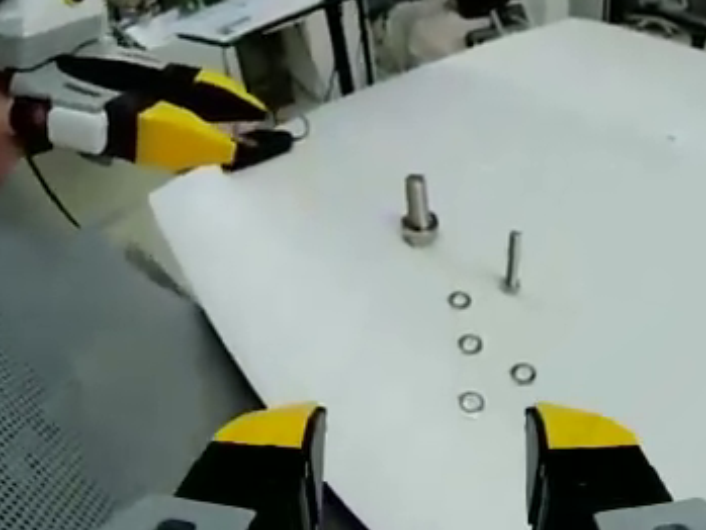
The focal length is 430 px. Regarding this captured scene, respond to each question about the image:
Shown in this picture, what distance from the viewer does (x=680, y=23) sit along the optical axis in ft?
9.302

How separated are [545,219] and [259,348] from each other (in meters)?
0.287

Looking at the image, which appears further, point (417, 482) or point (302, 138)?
point (302, 138)

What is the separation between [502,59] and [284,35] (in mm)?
1912

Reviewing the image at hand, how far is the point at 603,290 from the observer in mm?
308

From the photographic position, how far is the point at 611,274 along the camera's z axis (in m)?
0.316

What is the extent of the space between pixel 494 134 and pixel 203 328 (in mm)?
418

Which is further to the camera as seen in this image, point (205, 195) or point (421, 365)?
point (205, 195)

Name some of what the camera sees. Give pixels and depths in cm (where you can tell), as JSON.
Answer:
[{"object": "threaded stud", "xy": [510, 259], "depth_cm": 31.1}, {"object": "grey mesh chair", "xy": [11, 403]}, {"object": "thicker bolt", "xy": [421, 209], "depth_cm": 37.4}]

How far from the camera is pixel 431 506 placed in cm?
22.5

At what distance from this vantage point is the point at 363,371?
1.010ft

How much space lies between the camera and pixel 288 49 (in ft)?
7.398

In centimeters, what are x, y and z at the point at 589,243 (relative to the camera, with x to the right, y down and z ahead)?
(21.4, -1.6, 34.7)

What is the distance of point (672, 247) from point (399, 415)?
0.291 meters

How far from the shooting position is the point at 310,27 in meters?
1.918

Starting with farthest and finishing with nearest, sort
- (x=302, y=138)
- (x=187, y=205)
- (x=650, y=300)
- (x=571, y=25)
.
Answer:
1. (x=571, y=25)
2. (x=302, y=138)
3. (x=187, y=205)
4. (x=650, y=300)

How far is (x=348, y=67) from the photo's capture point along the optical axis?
948 millimetres

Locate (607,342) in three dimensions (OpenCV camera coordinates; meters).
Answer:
(0.186, 0.063, 0.274)
